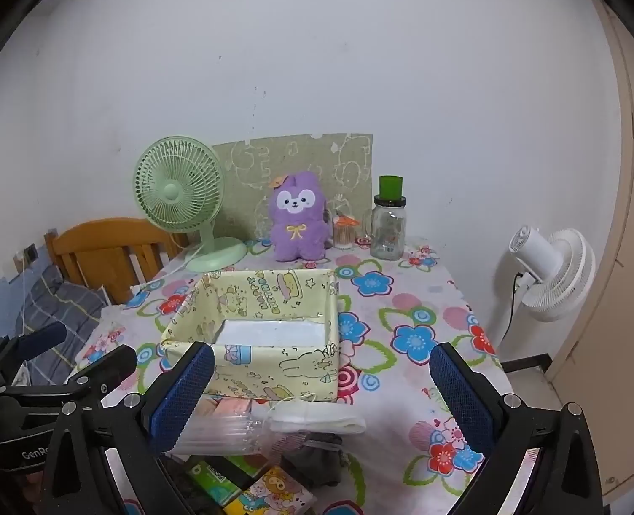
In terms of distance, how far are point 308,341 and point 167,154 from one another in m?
0.444

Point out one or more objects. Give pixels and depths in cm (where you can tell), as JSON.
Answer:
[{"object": "yellow cartoon-print box", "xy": [256, 370], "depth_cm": 24.1}, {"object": "purple plush toy", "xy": [297, 218], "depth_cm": 58.4}, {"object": "clear plastic packet", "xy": [222, 433]}, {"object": "green lid", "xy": [390, 188], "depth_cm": 52.3}, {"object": "folded white cloth", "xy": [319, 420], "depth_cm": 20.7}, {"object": "green desk fan", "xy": [180, 197], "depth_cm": 46.4}]

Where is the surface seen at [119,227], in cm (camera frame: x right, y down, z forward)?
(-69.3, -11.6, 71.7)

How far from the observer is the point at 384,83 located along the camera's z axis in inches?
20.76

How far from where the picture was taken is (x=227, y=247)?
2.132 ft

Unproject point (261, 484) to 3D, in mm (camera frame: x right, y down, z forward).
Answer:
(-51, 204, 164)

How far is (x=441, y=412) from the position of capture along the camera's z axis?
9.47 inches

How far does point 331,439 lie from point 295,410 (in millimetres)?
46

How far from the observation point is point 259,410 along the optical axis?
0.874 ft

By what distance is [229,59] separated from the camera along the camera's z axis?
511 mm

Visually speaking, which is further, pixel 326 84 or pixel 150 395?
pixel 326 84

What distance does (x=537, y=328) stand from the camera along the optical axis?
0.826m

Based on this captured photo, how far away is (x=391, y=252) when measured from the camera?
573mm

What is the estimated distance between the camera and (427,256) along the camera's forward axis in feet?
1.947

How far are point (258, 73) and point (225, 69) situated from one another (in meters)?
0.096

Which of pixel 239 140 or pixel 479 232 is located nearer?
pixel 239 140

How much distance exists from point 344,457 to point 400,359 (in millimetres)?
167

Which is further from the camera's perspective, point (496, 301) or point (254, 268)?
point (496, 301)
